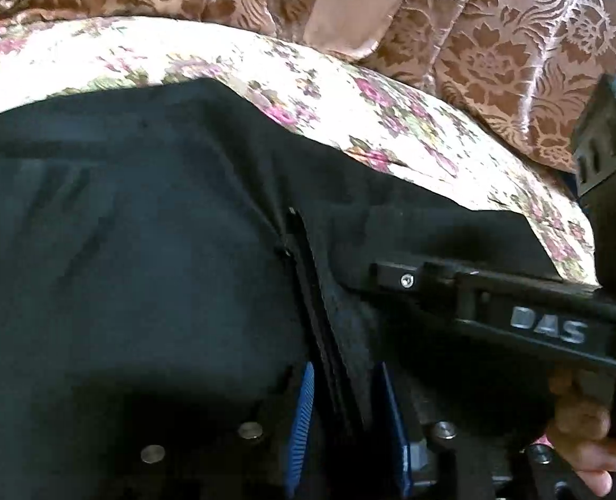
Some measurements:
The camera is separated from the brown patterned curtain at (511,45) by 41.8 cm.
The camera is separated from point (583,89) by 38.9 cm.
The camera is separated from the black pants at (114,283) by 11.4 cm.
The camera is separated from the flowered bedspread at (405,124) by 39.9 cm.
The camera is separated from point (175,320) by 11.7 cm.
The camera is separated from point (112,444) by 8.4 cm.
